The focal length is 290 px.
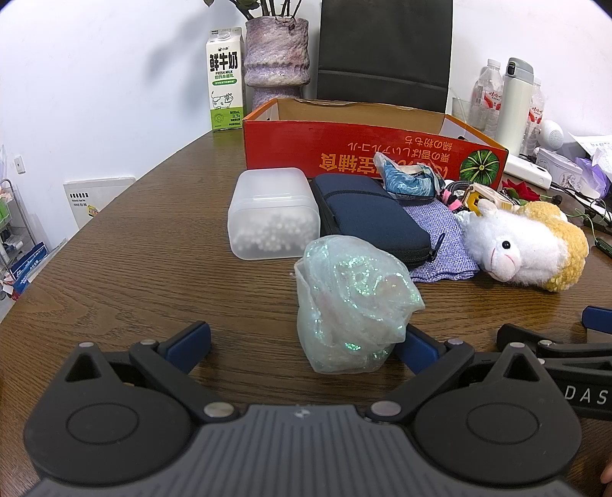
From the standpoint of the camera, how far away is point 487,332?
0.497 ft

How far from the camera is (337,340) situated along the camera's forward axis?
0.107 m

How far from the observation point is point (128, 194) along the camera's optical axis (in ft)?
1.015

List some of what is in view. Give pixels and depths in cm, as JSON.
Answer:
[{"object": "milk carton", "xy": [226, 80], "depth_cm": 48.8}, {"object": "purple vase", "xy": [275, 59], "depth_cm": 43.0}]

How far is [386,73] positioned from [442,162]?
282mm

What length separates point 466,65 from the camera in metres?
0.464

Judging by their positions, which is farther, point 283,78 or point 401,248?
point 283,78

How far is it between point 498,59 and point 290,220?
0.681 meters

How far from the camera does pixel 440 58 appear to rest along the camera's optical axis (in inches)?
15.30

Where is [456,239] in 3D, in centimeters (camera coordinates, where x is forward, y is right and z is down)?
(20.2, 12.0, -1.3)

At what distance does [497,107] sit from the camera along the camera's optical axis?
0.458 m

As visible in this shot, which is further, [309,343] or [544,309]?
[544,309]

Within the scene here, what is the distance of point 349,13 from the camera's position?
1.231ft

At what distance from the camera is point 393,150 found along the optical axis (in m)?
0.275

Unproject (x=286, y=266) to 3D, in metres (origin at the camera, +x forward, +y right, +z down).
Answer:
(0.203, -0.012, 0.008)

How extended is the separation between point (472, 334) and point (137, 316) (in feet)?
0.705

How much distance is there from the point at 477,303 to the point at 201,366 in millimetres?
182
